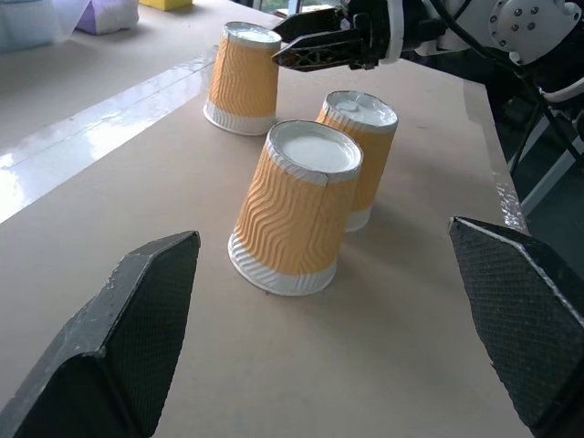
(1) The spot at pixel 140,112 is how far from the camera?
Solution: ~33.4 centimeters
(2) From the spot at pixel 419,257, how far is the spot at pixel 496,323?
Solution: ~19.1 centimeters
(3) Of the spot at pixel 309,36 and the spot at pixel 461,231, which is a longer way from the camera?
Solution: The spot at pixel 309,36
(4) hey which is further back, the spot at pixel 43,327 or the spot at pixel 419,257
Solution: The spot at pixel 419,257
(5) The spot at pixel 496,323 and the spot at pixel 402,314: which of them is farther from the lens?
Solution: The spot at pixel 402,314
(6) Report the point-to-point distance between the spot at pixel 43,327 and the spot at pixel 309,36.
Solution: ~26.3 centimeters
